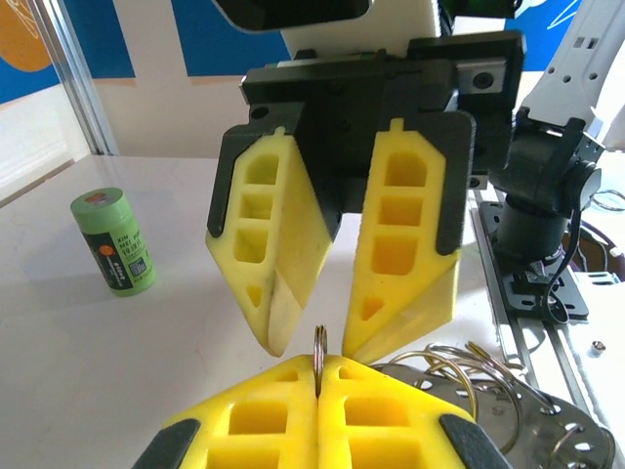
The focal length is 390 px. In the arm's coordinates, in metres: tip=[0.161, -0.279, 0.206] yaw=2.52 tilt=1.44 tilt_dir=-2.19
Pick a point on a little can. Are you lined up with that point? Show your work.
Little can: at (114, 241)
Spot straight below the gripper: below the picture
Offset right in the picture ~ -0.206 m
Offset up in the picture ~ 0.248 m
Picture right, in the arm's axes = (cos(yaw), sin(yaw)) = (cos(2.52), sin(2.52)) = (-0.813, 0.582)
Picture up, in the arm's axes = (-sin(yaw), cos(yaw)) = (-0.582, -0.813)
Move = offset right * picture right + offset up * picture up = -0.206 * (-0.813, 0.582) + 0.248 * (-0.582, -0.813) = (0.023, -0.322) m
New position = tip + move = (0.161, -0.279) + (0.023, -0.322) = (0.184, -0.601) m
Length of the move = sqrt(0.023**2 + (-0.322)**2) = 0.323 m
Lined up (within 0.02 m)? 0.323 >= 0.02, so no
